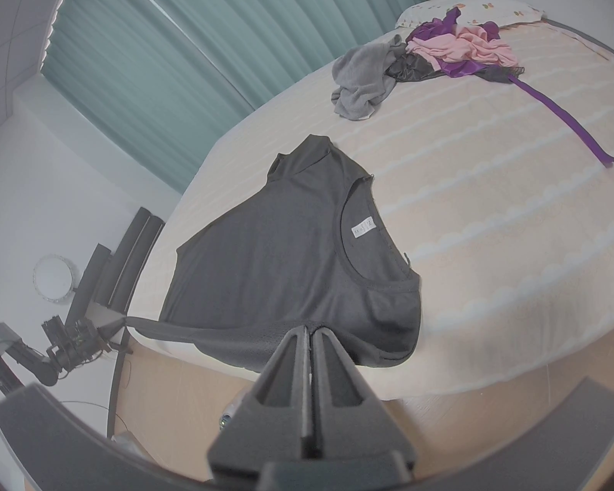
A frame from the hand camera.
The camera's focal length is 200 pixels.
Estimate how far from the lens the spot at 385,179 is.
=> Approximately 277 millimeters.
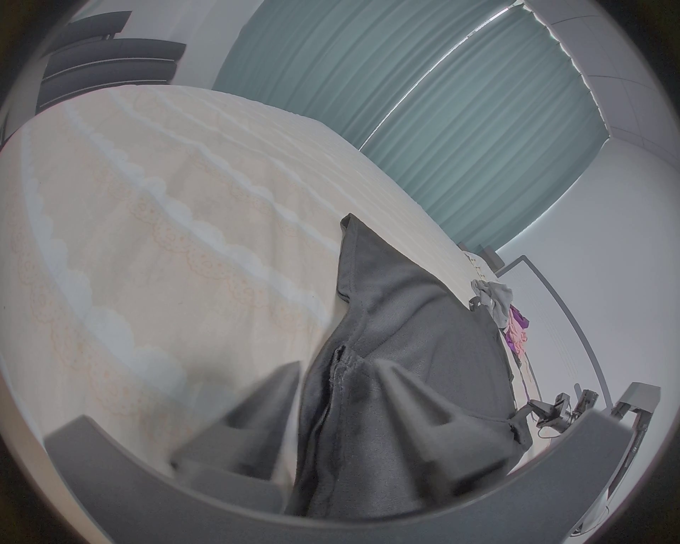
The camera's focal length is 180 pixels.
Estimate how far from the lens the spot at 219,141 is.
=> Approximately 167 millimeters.
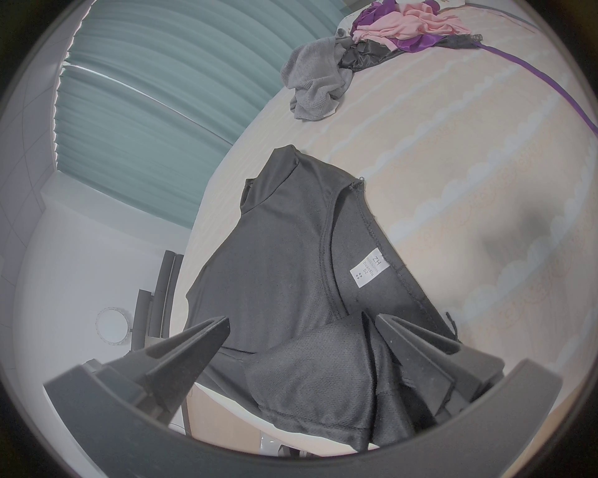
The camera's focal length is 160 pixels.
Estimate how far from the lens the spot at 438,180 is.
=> Approximately 104 millimeters.
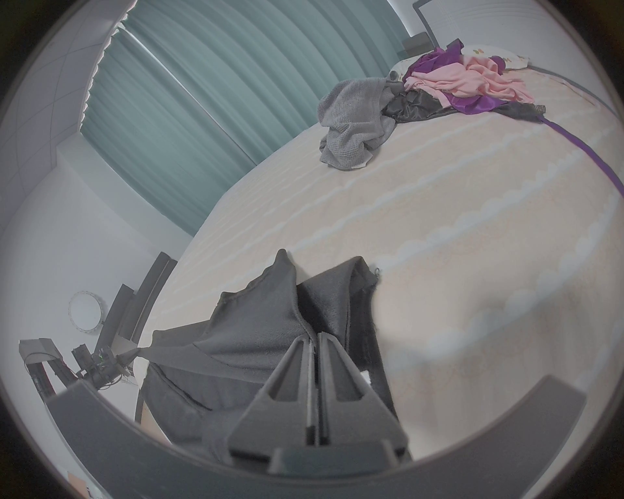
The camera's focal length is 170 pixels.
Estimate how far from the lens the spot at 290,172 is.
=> Approximately 454 millimeters.
